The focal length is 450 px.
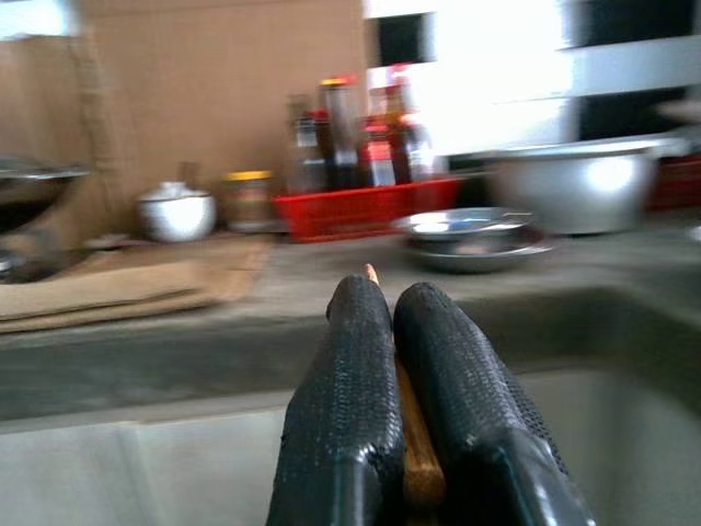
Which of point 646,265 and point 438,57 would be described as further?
point 438,57

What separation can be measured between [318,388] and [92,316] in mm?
458

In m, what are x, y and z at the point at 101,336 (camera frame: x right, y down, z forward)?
(-0.234, 0.075, 0.417)

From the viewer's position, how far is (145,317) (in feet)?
1.45

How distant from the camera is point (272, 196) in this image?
3.006 feet

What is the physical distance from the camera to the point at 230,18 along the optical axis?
85.0 cm

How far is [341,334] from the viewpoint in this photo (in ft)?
0.23

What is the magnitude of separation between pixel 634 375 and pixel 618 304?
0.07m

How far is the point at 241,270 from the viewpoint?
575mm

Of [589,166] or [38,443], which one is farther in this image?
[589,166]

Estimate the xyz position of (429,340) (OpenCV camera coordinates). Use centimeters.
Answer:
(1.3, 1.3, 7.2)

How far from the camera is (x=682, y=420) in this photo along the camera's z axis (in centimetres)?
36.3

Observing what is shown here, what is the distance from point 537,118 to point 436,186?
14.89 inches

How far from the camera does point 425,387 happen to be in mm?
67

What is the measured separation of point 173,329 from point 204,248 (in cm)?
36.3

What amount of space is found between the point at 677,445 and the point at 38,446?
1.952 feet

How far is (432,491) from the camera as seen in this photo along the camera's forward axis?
0.06 meters

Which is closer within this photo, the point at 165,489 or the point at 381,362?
the point at 381,362

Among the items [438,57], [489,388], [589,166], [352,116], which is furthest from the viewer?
[438,57]

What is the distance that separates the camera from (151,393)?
0.43 metres

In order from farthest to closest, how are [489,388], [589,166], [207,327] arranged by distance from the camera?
[589,166] > [207,327] > [489,388]

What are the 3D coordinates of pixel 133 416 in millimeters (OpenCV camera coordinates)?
(-213, 157, 433)

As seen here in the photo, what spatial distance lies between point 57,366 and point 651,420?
0.55 m
